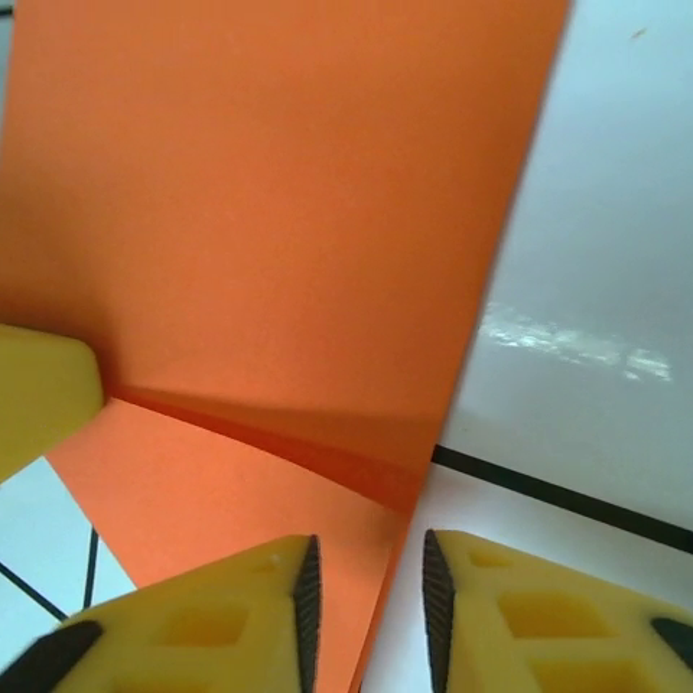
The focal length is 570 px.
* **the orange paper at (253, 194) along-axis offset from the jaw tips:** 60 mm
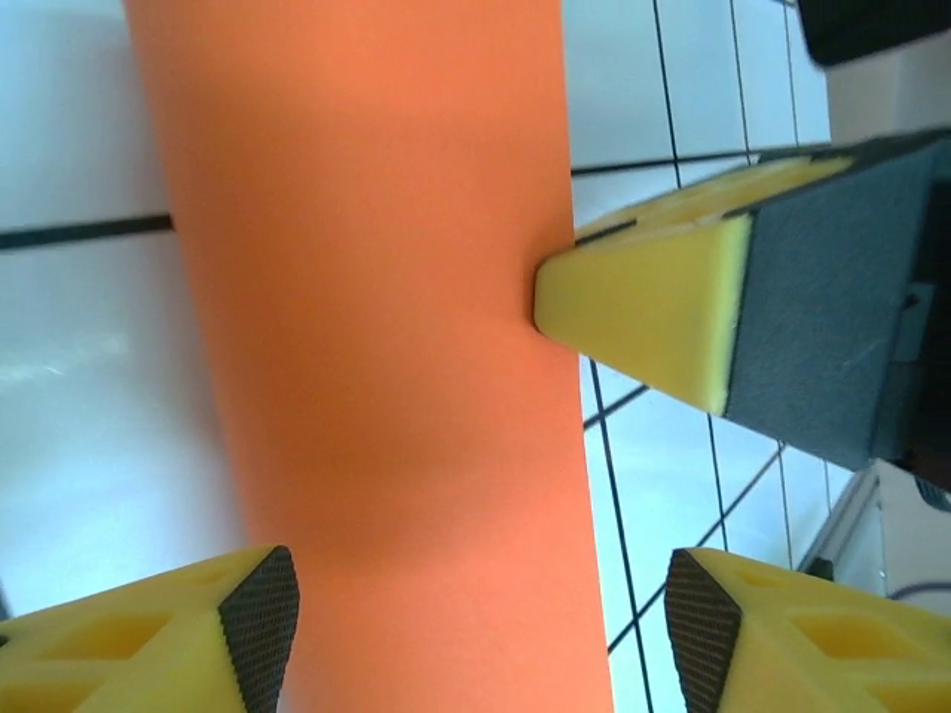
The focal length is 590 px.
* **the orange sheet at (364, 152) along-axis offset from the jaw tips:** 39 mm
